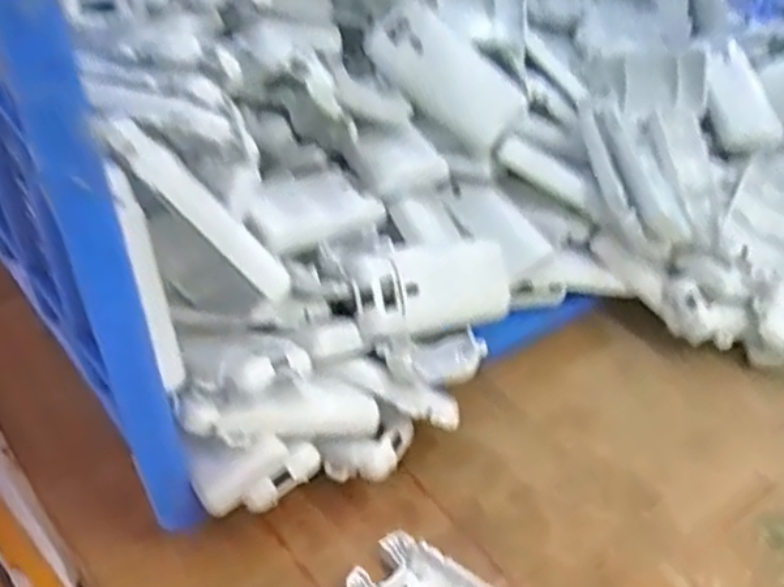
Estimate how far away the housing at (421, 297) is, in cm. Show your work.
Edge pixels: (353, 298), (509, 280)
Real size ≈ 8.0 cm
Size in the image = √((509 - 353)² + (298 - 280)²) = 157 px
Focal length ≈ 840 px
Distance from the camera = focal length · real size / size in the image = 840 · 8.0 / 157 = 42.8 cm
